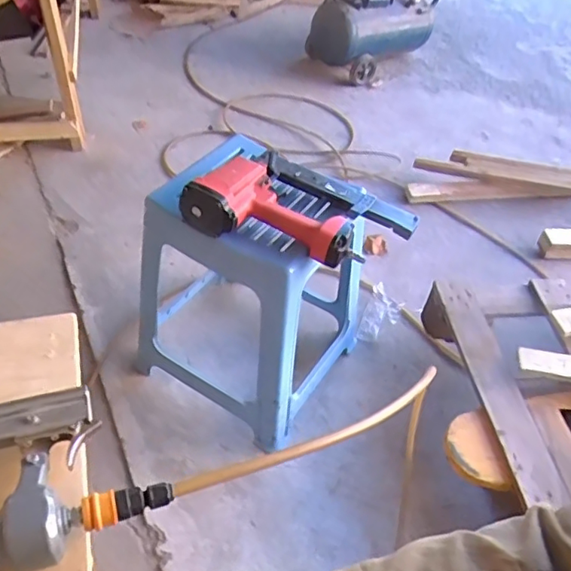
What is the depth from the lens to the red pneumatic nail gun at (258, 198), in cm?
89.5
